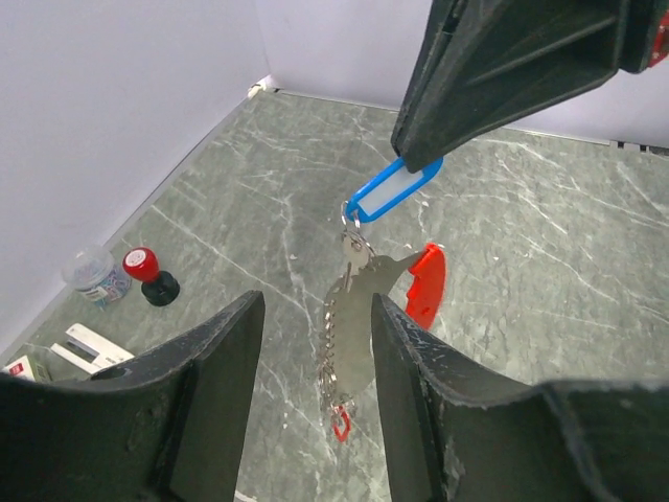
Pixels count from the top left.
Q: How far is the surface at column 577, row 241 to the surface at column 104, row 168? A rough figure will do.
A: Roughly 63 cm.
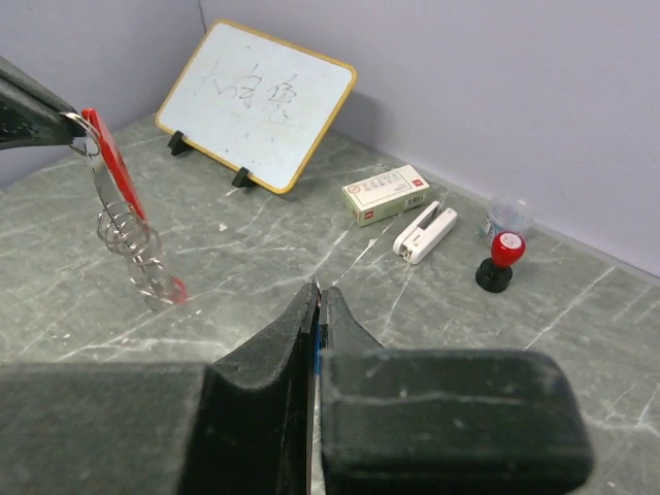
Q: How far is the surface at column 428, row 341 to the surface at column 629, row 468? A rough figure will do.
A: Roughly 21 cm.
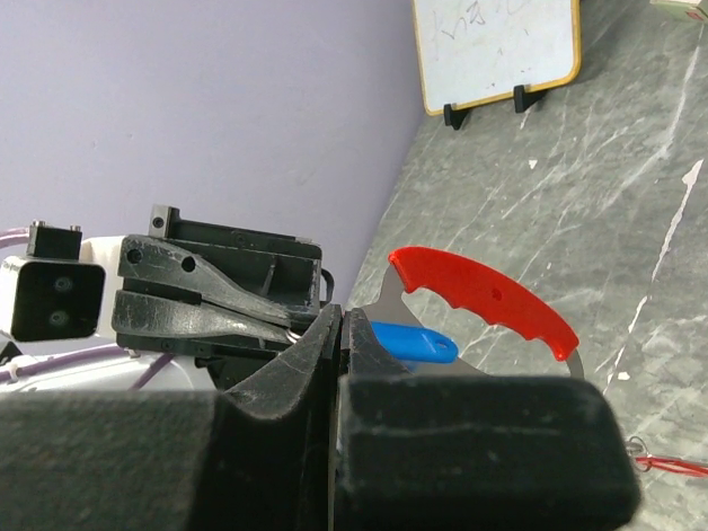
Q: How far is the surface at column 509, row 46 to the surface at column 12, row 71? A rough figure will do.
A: Roughly 63 cm.
